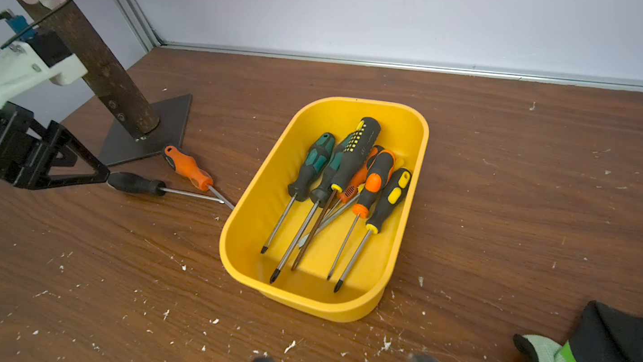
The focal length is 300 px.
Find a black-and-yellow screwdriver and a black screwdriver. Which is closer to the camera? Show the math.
Black-and-yellow screwdriver: at (395, 191), depth ~ 34.6 cm
Black screwdriver: at (320, 150), depth ~ 39.3 cm
Comparison: 34.6 < 39.3
Closer: black-and-yellow screwdriver
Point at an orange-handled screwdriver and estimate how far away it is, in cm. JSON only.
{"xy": [182, 163], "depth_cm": 44.0}
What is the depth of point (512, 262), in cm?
30.5
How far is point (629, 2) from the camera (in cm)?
38.1
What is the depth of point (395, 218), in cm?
34.9
